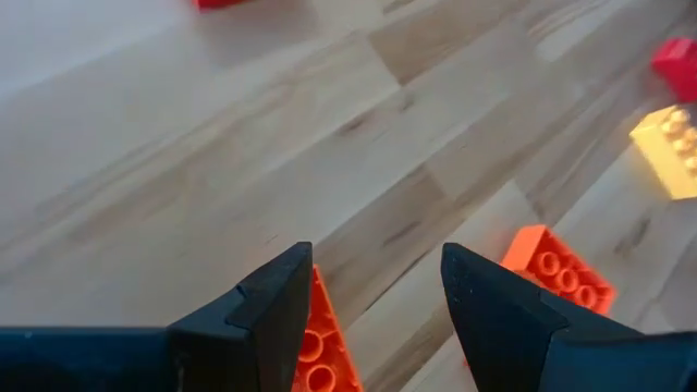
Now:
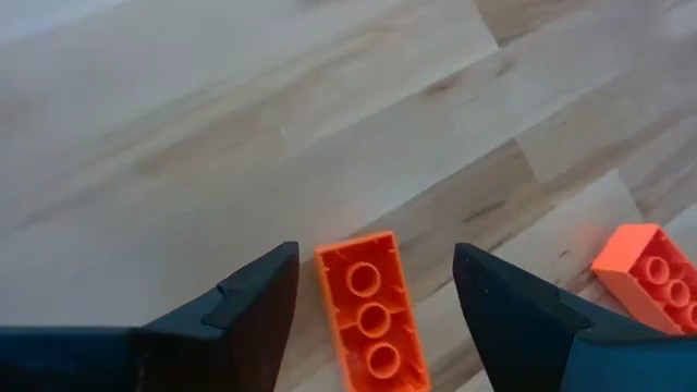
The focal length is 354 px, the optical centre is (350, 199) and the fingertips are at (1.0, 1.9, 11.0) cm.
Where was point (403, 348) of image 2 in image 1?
[338, 367]
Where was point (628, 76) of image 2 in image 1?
[513, 99]
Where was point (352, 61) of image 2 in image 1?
[270, 112]
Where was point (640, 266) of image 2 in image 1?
[536, 262]
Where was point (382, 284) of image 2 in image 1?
[313, 313]
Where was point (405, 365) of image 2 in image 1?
[342, 381]
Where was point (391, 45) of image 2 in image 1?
[305, 94]
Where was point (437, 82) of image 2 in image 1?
[348, 123]
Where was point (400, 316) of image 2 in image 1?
[332, 338]
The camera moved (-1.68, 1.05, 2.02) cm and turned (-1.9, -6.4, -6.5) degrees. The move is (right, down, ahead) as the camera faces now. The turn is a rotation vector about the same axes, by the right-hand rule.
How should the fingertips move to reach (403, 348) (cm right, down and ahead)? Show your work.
Same point in image 1: (338, 367)
Lens distortion: small
Without the rotation = (338, 367) rotated by (1.9, 6.4, 6.5) degrees = (359, 353)
Shift in x = 359 - 403 = -44 px
Pixels from centre = 359 - 350 = 9 px
Depth = (focal length * move right - pixels from centre * move ahead) / shift = (354 * (-1.68) - 9 * 2.02) / (-44) = (-594.72 - 18.18) / (-44) = -612.9 / (-44) = 13.9 cm
Right of the camera = (x - centre x) * depth / focal length = (403 - 350) * 13.9 / 354 = 2.1 cm
Down from the camera = (y - centre y) * depth / focal length = (348 - 199) * 13.9 / 354 = 5.9 cm
Offset = (right, down, depth) - fingertips = (2.1, 5.9, 13.9) - (1.0, 1.9, 11.0) = (1.1, 4.0, 2.9) cm
Between the fingers? no
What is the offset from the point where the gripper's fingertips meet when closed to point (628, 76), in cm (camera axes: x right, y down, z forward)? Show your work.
Same point in image 1: (513, 99)
Lens distortion: small
Without the rotation = (513, 99) rotated by (1.9, 6.4, 6.5) degrees = (578, 102)
Shift in x = 578 - 628 = -50 px
Pixels from centre = 578 - 350 = 228 px
Depth = (focal length * move right - pixels from centre * move ahead) / shift = (354 * (-1.68) - 228 * 2.02) / (-50) = (-594.72 - 460.56) / (-50) = -1055.28 / (-50) = 21.1 cm
Right of the camera ≈ 16.8 cm
Down from the camera ≈ -7.4 cm
Offset = (right, down, depth) - fingertips = (16.8, -7.4, 21.1) - (1.0, 1.9, 11.0) = (15.8, -9.3, 10.1) cm
Between the fingers? no
